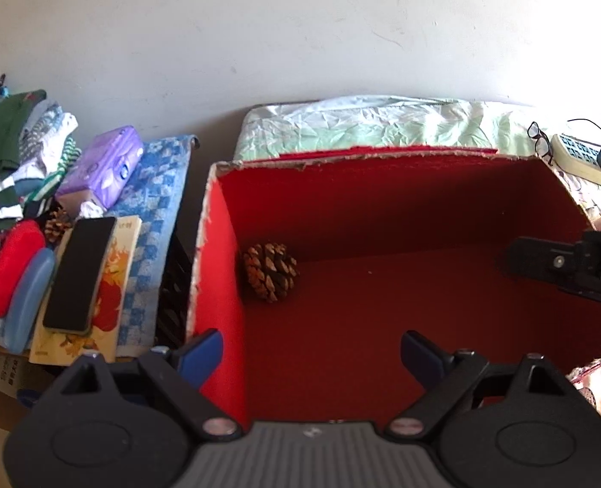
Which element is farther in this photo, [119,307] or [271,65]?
[271,65]

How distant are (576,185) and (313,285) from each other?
1.672 ft

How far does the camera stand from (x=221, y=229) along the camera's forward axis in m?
0.230

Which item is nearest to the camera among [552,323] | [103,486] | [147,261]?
[103,486]

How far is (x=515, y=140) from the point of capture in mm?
479

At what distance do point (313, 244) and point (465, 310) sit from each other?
16.4 cm

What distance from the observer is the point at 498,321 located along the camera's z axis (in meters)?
0.267

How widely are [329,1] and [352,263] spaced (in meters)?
0.455

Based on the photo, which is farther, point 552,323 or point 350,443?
point 552,323

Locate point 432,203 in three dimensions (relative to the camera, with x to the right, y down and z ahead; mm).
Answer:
(120, -38, 271)

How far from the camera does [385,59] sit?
51.7cm

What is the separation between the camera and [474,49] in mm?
481

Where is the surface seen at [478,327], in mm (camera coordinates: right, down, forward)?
(172, 79, 266)

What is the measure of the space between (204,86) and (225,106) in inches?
2.40

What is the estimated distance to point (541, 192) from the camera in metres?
0.234

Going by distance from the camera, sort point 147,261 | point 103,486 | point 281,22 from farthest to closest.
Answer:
point 281,22
point 147,261
point 103,486

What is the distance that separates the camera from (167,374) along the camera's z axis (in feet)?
0.257

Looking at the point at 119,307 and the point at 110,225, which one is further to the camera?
the point at 110,225

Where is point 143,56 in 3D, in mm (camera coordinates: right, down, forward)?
(-304, -362, 481)

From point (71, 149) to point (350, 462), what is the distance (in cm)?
69.0

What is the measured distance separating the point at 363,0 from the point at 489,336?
549mm

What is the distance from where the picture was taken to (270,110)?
1.790ft

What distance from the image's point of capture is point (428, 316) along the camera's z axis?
0.914 ft
